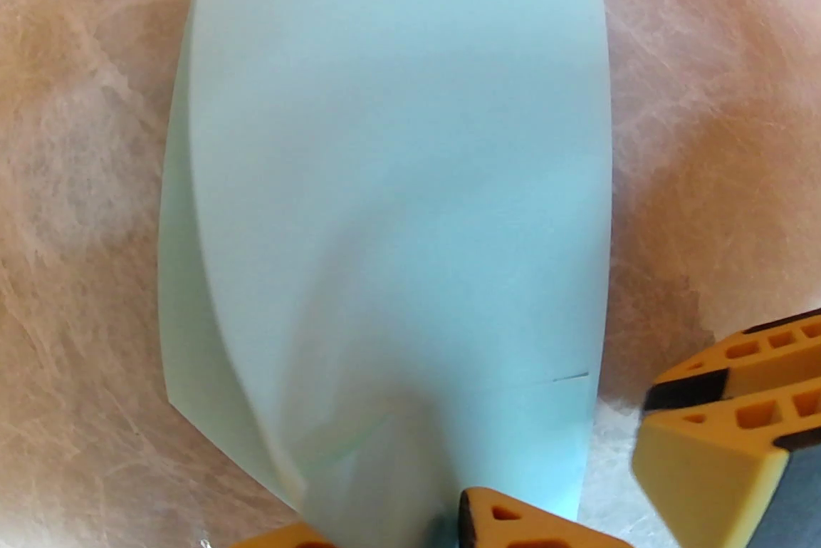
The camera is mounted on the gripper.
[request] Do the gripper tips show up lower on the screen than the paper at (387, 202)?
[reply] yes
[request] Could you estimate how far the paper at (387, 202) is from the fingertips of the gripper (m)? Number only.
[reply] 0.057
